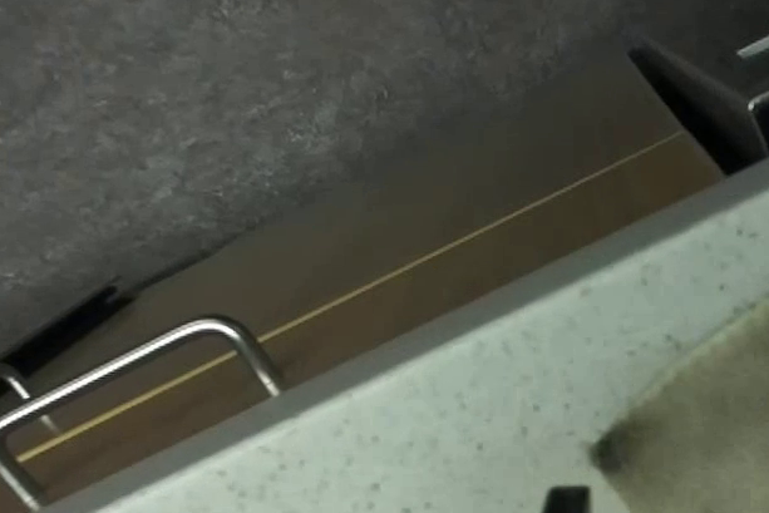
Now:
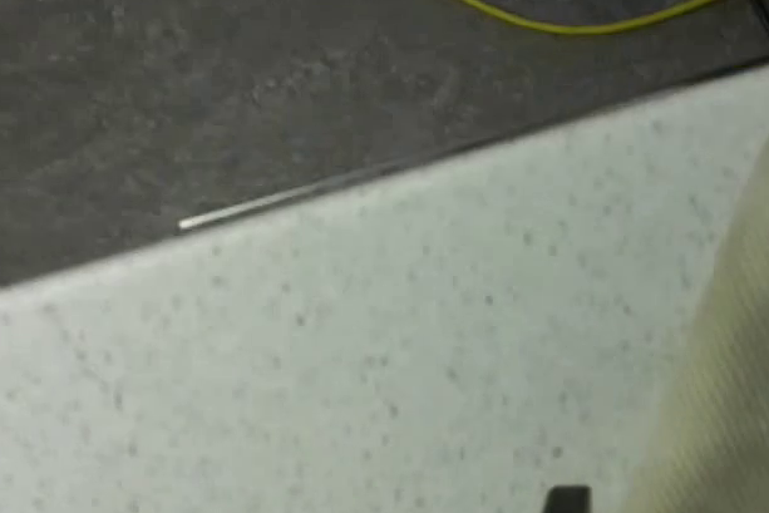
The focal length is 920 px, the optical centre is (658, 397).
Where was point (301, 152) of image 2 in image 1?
[291, 69]
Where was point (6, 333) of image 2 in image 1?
out of view
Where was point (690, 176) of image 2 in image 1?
out of view
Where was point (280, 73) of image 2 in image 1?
out of view
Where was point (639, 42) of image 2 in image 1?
out of view
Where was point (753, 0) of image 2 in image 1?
out of view
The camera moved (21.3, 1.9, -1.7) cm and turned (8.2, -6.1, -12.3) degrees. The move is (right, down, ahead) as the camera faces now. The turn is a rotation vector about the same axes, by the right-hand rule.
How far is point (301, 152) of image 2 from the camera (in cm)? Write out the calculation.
Same point in image 1: (291, 69)
Lens distortion: small
With the camera's turn undone = (291, 69) rotated by (-8.2, 6.1, 12.3) degrees = (471, 164)
Shift in x = 471 - 301 = 170 px
Pixels from centre = 471 - 658 = -187 px
Depth = (focal length * move right - pixels from centre * move ahead) / shift = (920 * 21.3 - (-187) * (-1.7)) / 170 = (19596 - 317.9) / 170 = 19278.1 / 170 = 113.4 cm
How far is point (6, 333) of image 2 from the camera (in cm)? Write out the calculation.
Same point in image 1: out of view, so can't triangulate
Estimated depth ≈ 22.4 cm
